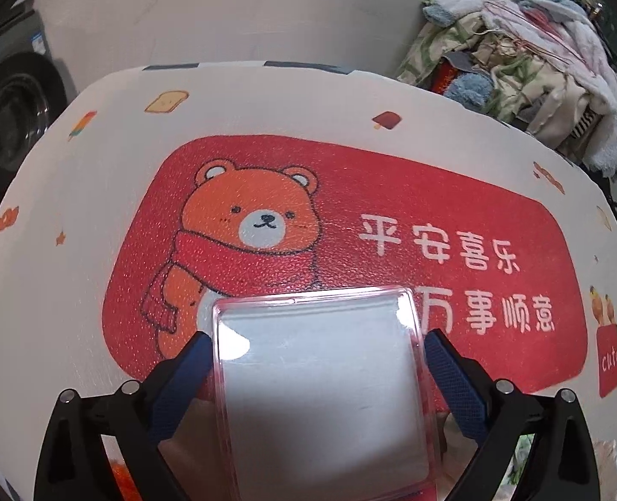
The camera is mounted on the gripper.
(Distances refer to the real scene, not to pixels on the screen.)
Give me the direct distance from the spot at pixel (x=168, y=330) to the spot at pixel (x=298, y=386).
7.1 centimeters
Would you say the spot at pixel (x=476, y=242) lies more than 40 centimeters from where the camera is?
Nope
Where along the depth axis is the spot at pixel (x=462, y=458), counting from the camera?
9.1 centimeters
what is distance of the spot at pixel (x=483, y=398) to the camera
5.8 centimeters
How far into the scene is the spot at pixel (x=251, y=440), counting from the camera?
9.7 centimeters
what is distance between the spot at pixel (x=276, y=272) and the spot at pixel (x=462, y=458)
15.1 centimeters
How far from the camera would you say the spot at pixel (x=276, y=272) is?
13.7 centimeters
